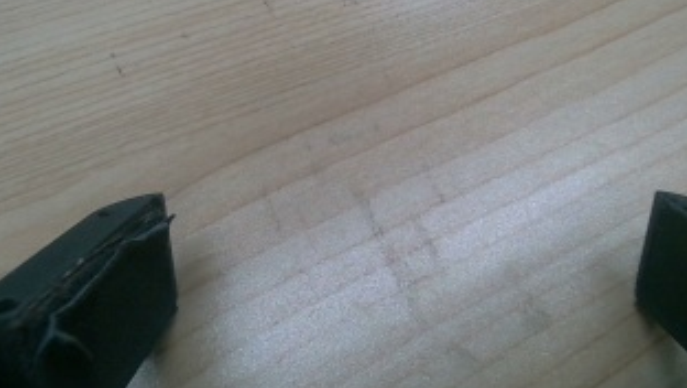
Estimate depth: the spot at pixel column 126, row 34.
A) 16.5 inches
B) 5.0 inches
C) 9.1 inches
B
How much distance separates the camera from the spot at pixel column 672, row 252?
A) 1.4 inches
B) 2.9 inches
B
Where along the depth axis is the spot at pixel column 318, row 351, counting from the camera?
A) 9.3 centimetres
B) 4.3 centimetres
A
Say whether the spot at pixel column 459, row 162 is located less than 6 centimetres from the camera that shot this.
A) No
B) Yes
A
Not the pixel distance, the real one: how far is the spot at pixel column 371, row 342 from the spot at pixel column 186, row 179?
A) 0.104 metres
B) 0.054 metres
B
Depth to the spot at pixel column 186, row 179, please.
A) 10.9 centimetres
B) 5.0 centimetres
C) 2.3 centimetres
A
